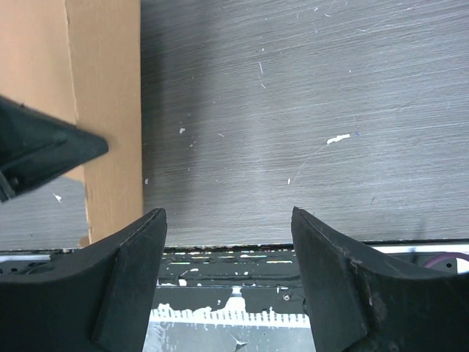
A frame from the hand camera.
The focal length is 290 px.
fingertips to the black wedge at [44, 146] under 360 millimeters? Yes
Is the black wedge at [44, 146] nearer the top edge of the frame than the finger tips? Yes
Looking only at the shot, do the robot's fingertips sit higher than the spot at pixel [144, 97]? No
